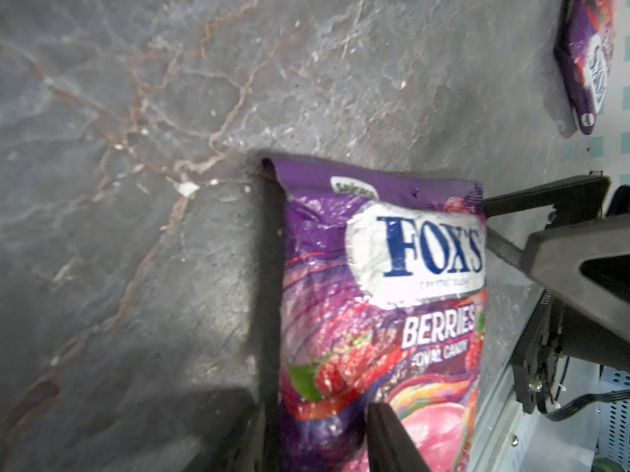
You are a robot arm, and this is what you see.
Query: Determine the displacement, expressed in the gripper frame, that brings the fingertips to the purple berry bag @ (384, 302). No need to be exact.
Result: right by 2 centimeters, up by 3 centimeters, forward by 2 centimeters
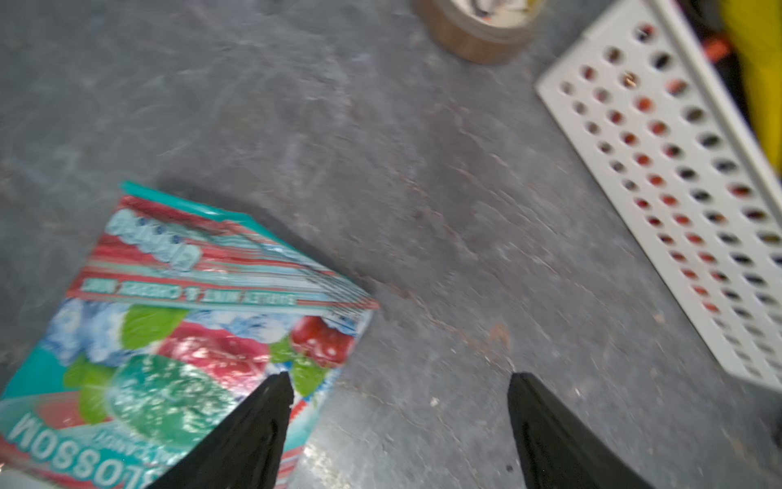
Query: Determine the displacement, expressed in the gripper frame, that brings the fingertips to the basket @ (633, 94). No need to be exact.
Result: right by 13 centimeters, up by 9 centimeters, forward by 10 centimeters
